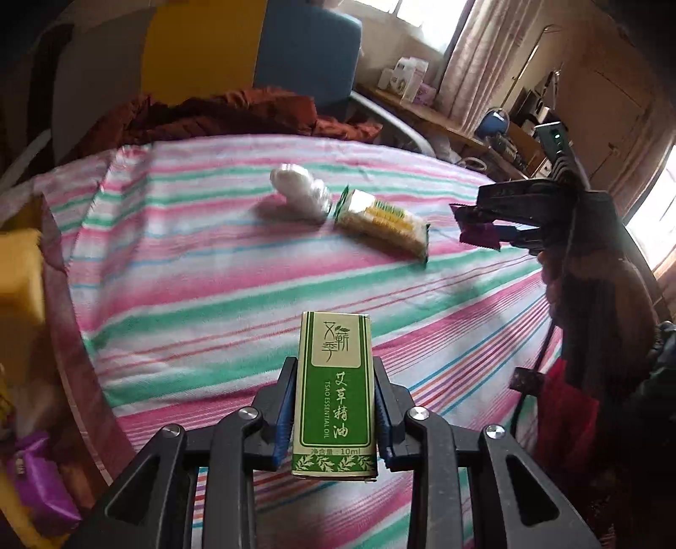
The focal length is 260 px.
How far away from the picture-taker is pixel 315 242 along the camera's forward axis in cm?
23.8

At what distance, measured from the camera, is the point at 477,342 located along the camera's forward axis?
0.223m

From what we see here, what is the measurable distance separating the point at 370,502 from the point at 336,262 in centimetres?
19.2

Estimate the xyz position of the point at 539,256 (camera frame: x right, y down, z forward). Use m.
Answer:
(0.179, -0.033, 0.169)

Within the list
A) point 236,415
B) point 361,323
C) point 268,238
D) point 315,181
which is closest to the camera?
point 236,415

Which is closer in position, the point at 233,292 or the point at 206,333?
the point at 206,333

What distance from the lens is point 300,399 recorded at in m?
0.090

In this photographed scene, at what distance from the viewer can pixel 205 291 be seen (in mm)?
175

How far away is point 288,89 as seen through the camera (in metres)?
0.690

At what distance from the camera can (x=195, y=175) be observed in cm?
24.9

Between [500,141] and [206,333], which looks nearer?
[206,333]

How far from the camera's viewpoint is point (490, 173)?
1523mm

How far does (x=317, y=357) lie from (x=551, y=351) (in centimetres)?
34.3

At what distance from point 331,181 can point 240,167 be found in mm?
117

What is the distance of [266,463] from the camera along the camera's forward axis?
62 mm

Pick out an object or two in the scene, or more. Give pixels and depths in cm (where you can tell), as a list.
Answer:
- yellow cracker pack (382,221): 25.9 cm
- dark red box (63,321)
- yellow block (19,270)
- green essential oil box (336,392): 9.1 cm

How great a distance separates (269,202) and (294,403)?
21.6cm

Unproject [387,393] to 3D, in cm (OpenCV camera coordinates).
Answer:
(2.0, 3.6, 9.0)
